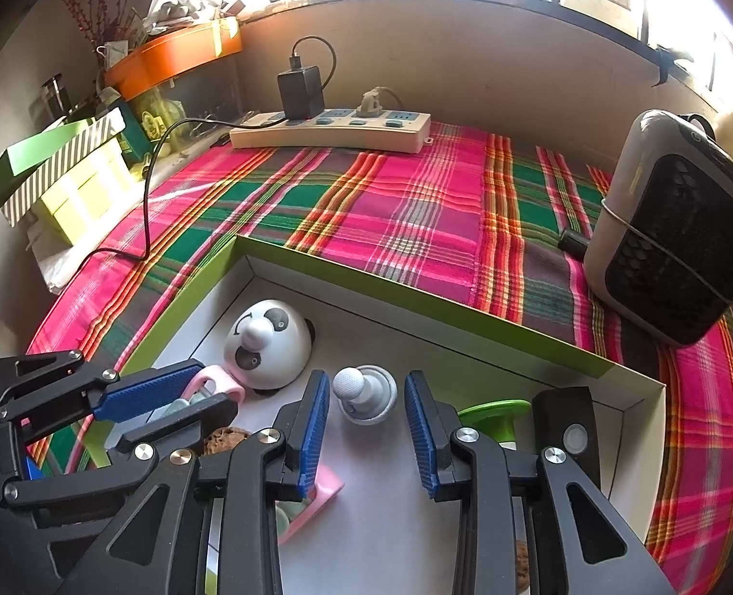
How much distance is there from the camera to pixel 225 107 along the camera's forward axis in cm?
41.7

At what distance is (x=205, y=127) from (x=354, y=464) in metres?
0.547

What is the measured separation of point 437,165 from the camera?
0.853ft

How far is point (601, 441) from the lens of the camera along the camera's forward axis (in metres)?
0.099

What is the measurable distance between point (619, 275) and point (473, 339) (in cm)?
10.1

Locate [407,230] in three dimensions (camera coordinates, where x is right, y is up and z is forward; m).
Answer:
(0.028, 0.046, 0.198)

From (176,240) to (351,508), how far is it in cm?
24.0

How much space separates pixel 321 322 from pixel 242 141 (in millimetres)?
311

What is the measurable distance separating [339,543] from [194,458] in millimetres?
70

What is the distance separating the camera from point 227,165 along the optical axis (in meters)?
0.304

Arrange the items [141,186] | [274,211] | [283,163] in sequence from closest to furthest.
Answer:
[274,211], [283,163], [141,186]

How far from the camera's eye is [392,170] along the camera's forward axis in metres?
0.253

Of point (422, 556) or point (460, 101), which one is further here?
point (460, 101)

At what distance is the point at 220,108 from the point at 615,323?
0.617m

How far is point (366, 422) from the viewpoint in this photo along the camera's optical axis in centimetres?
11.2

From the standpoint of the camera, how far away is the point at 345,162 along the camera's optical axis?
26.9 cm

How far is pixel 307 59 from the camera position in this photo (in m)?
0.364

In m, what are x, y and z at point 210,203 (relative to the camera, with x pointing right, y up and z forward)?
(-0.149, 0.092, 0.248)

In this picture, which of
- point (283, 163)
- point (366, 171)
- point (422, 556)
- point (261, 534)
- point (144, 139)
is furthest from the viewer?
point (144, 139)

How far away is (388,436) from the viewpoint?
4.59 inches

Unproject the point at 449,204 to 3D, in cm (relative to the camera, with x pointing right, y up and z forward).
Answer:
(6.4, 7.2, 21.6)

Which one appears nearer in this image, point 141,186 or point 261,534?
point 261,534

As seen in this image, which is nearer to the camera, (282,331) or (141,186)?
(282,331)
